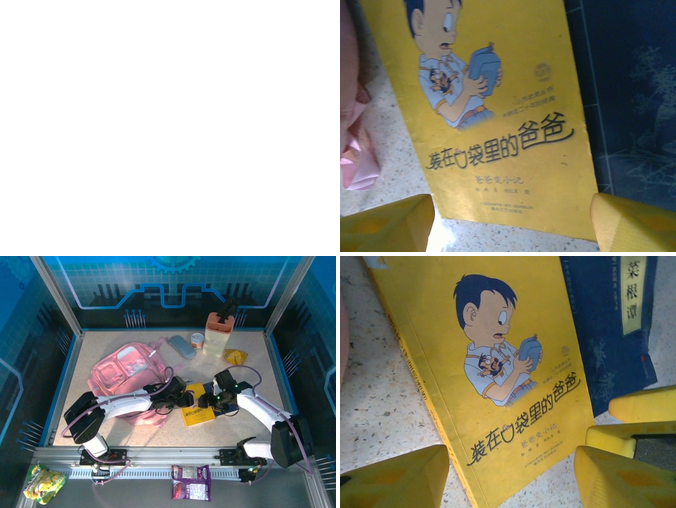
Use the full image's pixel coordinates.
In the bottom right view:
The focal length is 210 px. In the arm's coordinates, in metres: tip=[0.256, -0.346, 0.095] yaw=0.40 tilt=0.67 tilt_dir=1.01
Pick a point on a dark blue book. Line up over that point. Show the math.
Dark blue book: pixel (613, 334)
Going straight down, the gripper lands at: (460, 419)
Error right in the image ≈ 0.180 m
Error up in the image ≈ 0.072 m
Image right, in the arm's axes = (cos(yaw), sin(yaw)) = (cos(0.40), sin(0.40)) = (0.921, 0.389)
Image up, in the arm's axes = (-sin(yaw), cos(yaw)) = (-0.389, 0.921)
Move = error right · image right + error up · image up = 0.180 · (0.921, 0.389) + 0.072 · (-0.389, 0.921) = (0.138, 0.136) m
Target = tip + move = (0.256, -0.346) + (0.138, 0.136) = (0.394, -0.210) m
Distance to move = √(0.138² + 0.136²) = 0.194 m
Lined up already (within 0.02 m)? 0.194 ≥ 0.02, so no
